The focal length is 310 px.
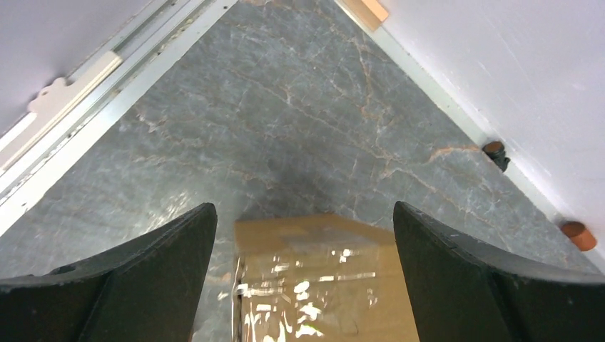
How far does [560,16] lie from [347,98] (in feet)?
0.632

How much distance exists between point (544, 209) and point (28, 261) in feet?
1.925

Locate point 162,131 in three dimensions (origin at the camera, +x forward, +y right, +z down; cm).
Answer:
(29.7, -14.1, -3.9)

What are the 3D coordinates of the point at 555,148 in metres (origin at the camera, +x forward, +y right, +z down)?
(0.353, 0.287, -0.027)

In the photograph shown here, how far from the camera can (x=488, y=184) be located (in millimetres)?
388

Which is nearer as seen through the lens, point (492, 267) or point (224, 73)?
point (492, 267)

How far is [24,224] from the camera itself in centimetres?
26.7

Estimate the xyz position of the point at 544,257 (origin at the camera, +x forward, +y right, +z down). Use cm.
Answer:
(40.5, 31.5, 11.4)

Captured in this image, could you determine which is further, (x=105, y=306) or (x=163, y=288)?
(x=163, y=288)

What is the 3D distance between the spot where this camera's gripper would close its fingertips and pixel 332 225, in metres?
0.143

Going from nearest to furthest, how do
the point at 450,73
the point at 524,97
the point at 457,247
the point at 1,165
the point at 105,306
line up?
the point at 105,306 → the point at 457,247 → the point at 1,165 → the point at 524,97 → the point at 450,73

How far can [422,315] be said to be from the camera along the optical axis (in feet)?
0.373

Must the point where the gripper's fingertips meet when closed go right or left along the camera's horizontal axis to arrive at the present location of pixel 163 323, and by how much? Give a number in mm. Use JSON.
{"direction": "left", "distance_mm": 43}

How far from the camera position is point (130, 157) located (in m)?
0.290

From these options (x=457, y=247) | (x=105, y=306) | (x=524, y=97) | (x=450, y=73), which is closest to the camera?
(x=105, y=306)

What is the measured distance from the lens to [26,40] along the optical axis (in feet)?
0.813

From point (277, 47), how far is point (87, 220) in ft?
0.820

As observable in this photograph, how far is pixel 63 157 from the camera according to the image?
28.0 cm

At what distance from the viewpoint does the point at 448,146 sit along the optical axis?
1.232ft

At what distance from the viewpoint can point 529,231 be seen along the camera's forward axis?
0.401m

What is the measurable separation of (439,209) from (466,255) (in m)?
0.308

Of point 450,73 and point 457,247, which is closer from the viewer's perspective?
point 457,247

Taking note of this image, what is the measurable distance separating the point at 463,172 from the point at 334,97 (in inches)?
7.35

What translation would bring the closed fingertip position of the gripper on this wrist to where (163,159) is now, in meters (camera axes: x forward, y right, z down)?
(0.147, -0.137, -0.030)

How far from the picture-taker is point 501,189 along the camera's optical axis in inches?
15.45

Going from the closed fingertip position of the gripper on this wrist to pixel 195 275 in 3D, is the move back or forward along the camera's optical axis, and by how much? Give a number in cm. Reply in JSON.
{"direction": "back", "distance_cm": 2.7}

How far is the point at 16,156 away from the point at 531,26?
1.567 ft
